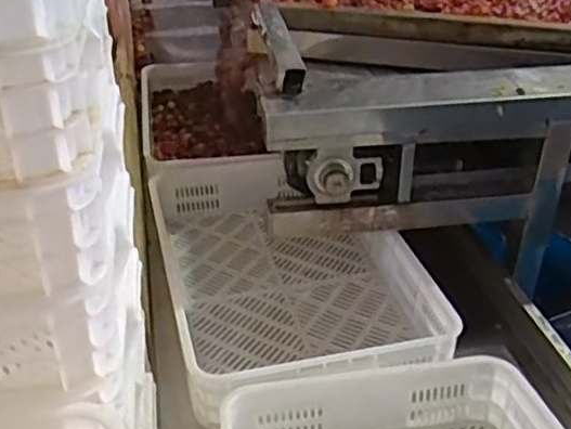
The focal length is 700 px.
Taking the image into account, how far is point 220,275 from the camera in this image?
1.249 meters

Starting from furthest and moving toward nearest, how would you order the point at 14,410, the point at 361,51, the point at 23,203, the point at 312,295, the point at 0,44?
the point at 361,51, the point at 312,295, the point at 14,410, the point at 23,203, the point at 0,44

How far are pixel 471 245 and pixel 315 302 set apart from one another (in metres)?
0.300

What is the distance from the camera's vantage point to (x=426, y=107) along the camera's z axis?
103.3cm

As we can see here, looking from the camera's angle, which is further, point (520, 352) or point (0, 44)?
point (520, 352)

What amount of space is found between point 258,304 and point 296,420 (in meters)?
0.283

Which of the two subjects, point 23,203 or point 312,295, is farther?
point 312,295

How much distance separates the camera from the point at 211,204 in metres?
1.418

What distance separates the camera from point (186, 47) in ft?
8.111

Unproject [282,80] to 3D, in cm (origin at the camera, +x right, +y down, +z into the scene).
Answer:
(-0.5, -19.9, 104.1)

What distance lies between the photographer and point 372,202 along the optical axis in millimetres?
1110

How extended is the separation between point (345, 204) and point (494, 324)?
1.082 ft

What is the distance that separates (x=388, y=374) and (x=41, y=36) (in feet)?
2.184

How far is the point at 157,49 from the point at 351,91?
1.560m

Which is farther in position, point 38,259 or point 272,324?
point 272,324

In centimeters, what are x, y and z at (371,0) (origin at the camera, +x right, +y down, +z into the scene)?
(19.8, -49.5, 161.6)

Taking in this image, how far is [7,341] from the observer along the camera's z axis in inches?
22.73

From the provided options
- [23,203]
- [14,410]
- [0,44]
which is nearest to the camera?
[0,44]

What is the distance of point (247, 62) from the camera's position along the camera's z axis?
1.444 m

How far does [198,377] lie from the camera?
926 mm

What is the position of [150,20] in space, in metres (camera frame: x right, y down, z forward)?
(-0.511, -0.734, 2.657)

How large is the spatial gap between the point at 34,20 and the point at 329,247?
920 mm

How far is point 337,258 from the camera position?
1287mm
